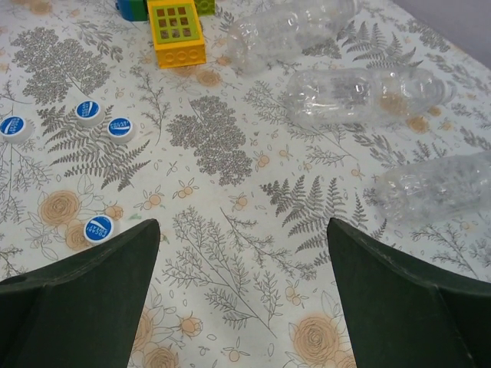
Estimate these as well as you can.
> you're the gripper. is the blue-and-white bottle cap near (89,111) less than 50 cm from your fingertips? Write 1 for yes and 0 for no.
1
